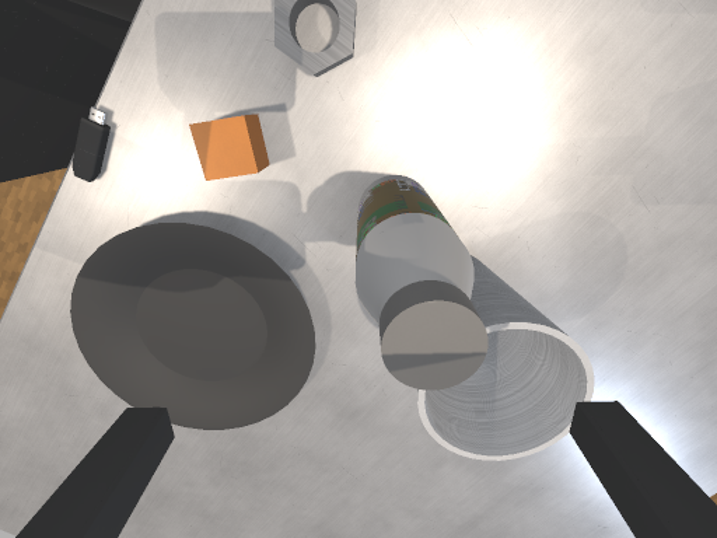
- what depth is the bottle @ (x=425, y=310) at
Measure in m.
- Roughly 0.105 meters.
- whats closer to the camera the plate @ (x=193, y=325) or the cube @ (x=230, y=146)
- It looks like the cube is nearer.
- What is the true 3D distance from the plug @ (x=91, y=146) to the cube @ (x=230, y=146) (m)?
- Close to 0.089 meters.
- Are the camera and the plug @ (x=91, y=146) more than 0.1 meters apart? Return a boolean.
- True
